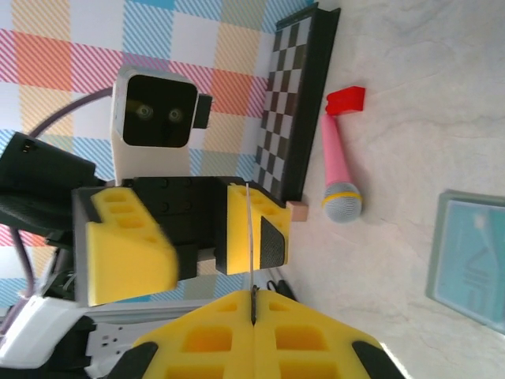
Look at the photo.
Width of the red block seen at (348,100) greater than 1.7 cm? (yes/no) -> Yes
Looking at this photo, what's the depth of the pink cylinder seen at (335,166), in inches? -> 16.9 in
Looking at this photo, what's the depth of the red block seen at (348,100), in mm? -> 427 mm
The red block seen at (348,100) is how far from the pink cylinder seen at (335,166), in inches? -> 3.6 in
